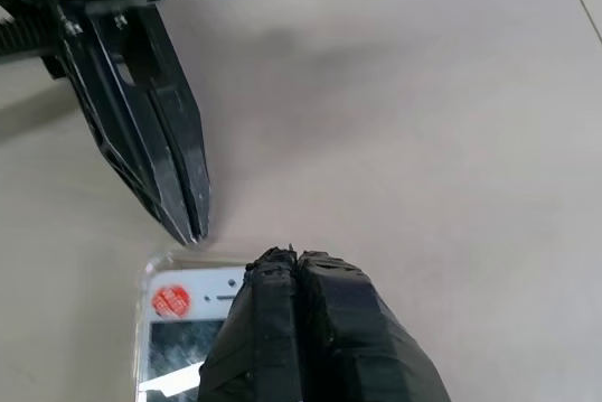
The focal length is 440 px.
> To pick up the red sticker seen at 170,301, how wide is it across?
1.2 centimeters.
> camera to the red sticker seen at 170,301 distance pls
13.8 centimeters.
